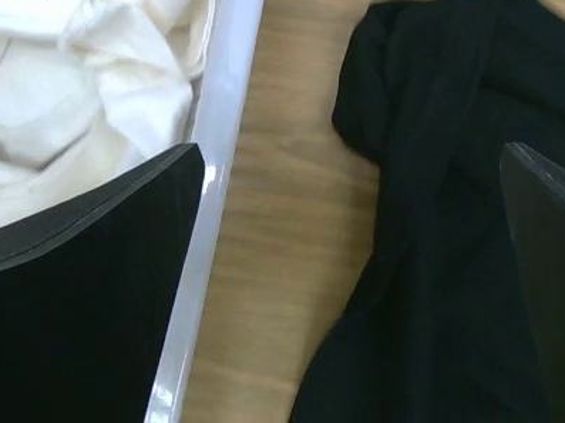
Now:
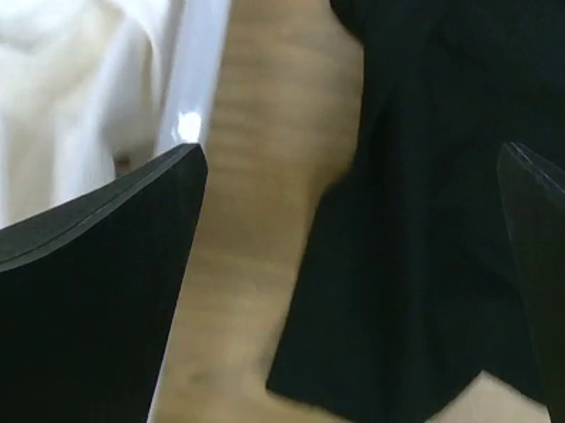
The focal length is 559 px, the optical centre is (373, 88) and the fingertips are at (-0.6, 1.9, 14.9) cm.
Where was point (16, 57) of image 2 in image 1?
[21, 177]
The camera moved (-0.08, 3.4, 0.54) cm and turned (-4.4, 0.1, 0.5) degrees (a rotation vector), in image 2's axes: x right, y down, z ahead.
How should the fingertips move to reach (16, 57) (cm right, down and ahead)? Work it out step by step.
In image 1: (21, 177)
Lens distortion: small
Corrected for the turn = (21, 177) rotated by (4.4, -0.1, -0.5) degrees = (24, 137)
Disparity in y = 137 − 57 = 80 px
Pixels from centre = 137 − 88 = 49 px
Depth = (focal length × move down − pixels from centre × move ahead) ÷ disparity = (559 × 3.4 − 49 × 0.54) ÷ 80 = (1900.6 − 26.46) ÷ 80 = 1874.14 ÷ 80 = 23.4 cm
Right of the camera ≈ -15.2 cm
Down from the camera ≈ -1.3 cm
Offset = (right, down, depth) − fingertips = (-15.2, -1.3, 23.4) − (-0.6, 1.9, 14.9) = (-14.6, -3.2, 8.5) cm
Between the fingers? no
